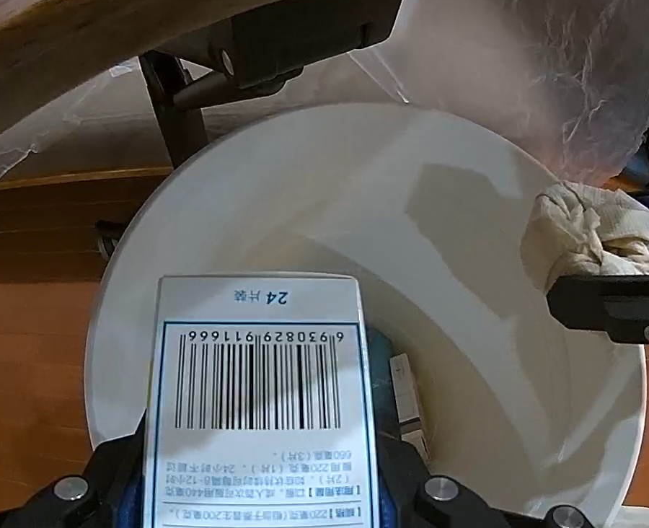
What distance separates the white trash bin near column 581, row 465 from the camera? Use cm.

18.8

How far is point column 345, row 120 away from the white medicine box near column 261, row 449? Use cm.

17.8

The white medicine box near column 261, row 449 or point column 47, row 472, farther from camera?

point column 47, row 472

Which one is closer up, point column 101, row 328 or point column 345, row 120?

point column 101, row 328

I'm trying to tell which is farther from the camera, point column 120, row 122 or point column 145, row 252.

point column 120, row 122

